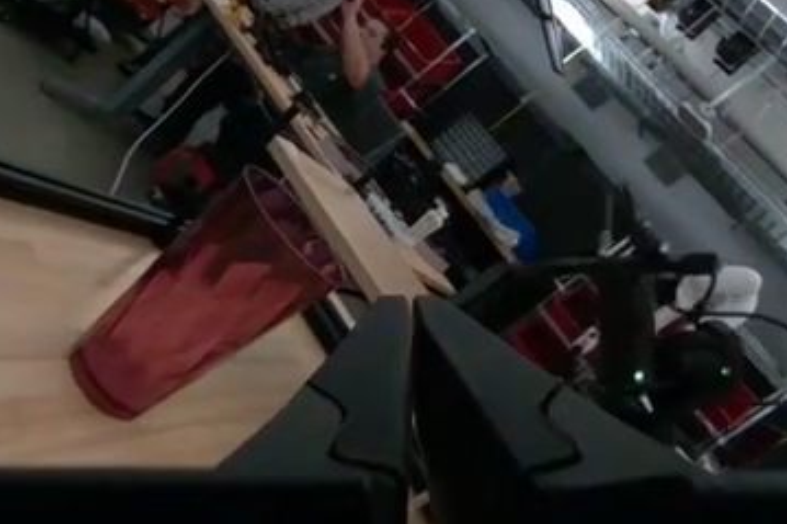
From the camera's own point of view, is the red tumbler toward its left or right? left
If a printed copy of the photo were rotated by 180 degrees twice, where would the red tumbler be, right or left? left
